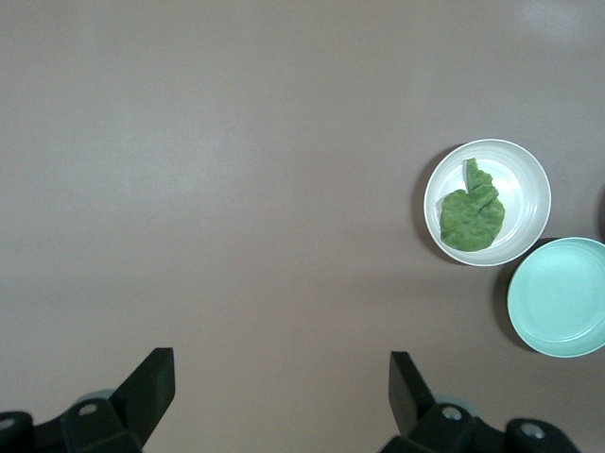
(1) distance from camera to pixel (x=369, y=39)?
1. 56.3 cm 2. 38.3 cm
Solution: 1
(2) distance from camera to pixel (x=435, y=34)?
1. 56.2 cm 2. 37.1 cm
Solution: 1
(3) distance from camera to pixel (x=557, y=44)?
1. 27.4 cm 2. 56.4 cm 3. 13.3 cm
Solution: 2
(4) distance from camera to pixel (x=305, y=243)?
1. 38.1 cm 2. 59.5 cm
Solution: 2
